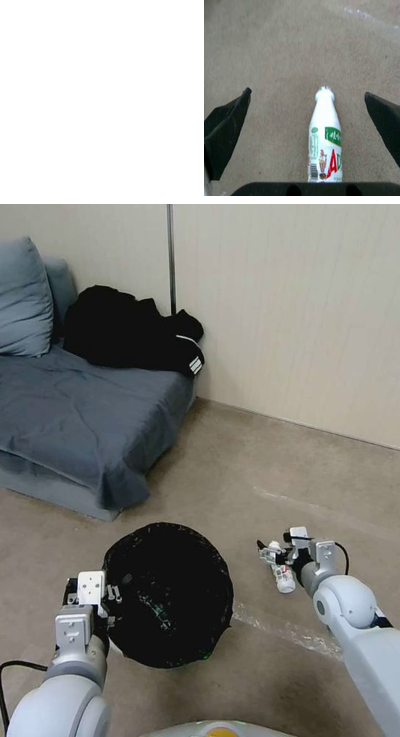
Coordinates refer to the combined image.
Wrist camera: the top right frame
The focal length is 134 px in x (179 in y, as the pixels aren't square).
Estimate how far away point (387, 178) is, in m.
0.20
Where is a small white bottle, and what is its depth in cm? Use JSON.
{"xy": [325, 141], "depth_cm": 18.8}
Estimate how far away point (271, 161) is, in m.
0.21
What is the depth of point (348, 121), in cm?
22.6
